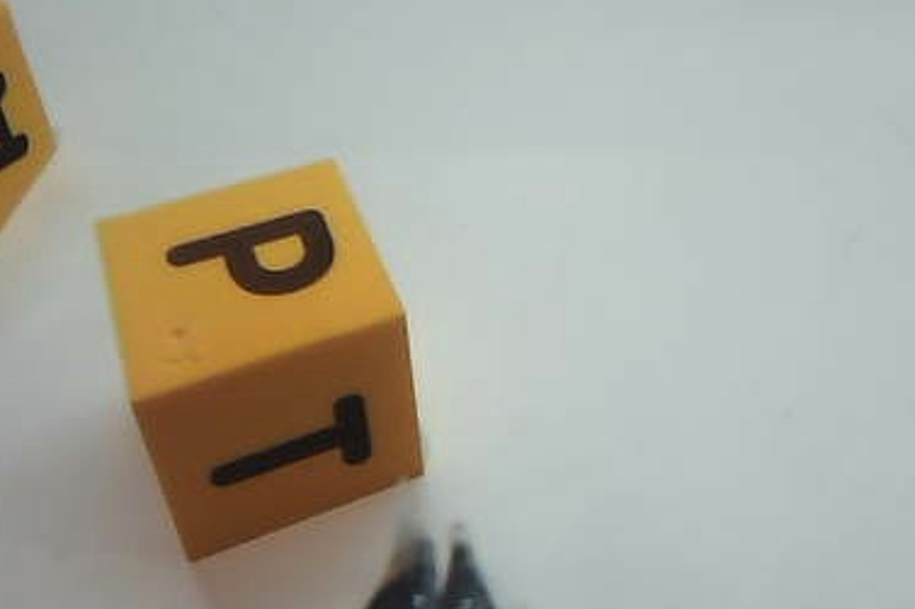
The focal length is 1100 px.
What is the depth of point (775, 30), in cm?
37.5
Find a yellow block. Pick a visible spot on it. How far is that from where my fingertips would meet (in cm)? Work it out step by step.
Where the fingertips would meet: at (437, 571), depth ≈ 9.6 cm
Yellow block: at (253, 302), depth ≈ 21.0 cm
Ahead = object depth - fingertip depth = 21.0 - 9.6 = 11.4 cm
Right of the fingertips ≈ -4.6 cm
Down from the fingertips ≈ -0.7 cm
Distance = √(ahead² + right² + down²) = √(11.4² + (-4.6)² + (-0.7)²) = 12.3 cm
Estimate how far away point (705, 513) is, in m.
0.231
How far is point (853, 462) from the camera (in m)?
0.240
